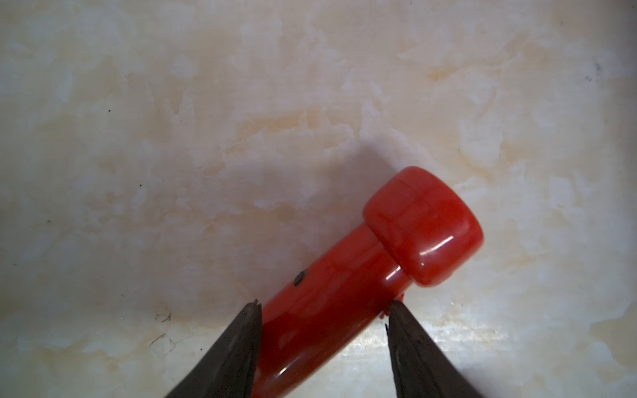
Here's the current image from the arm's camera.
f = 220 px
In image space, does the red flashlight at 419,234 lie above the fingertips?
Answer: yes
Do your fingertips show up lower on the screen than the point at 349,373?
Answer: no
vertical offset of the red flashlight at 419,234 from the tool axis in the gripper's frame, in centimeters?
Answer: up: 3.6 cm
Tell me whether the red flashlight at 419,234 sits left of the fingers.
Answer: no
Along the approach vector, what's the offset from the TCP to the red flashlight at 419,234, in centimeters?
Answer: 0.6 cm
